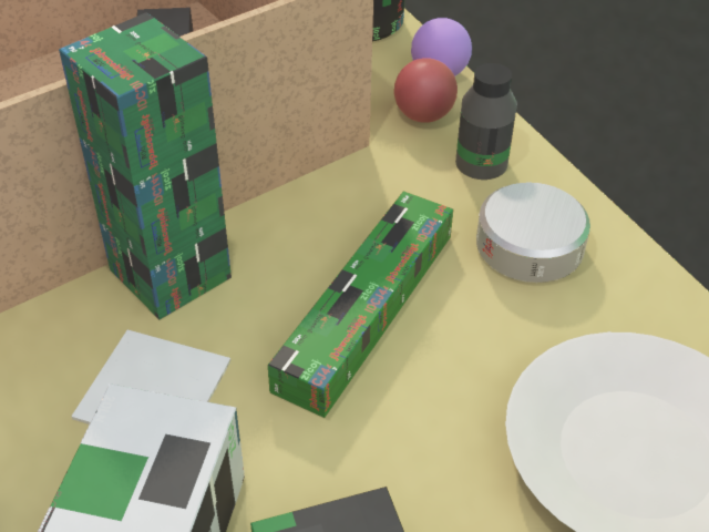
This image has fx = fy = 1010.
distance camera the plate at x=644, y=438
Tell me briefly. It's about 677 mm away.
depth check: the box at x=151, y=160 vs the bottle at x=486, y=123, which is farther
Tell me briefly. My answer is the bottle.
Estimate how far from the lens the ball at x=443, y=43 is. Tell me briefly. Roughly 924 mm from the viewpoint.
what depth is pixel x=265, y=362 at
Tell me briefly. Pixel x=265, y=362 sits about 723 mm away.
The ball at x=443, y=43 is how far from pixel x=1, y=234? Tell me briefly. I'd say 433 mm.
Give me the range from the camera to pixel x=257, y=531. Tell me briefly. Close to 599 mm.
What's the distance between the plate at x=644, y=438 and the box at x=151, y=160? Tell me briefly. Best guess: 373 mm.
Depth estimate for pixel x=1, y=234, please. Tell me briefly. Roughly 710 mm from the viewpoint.
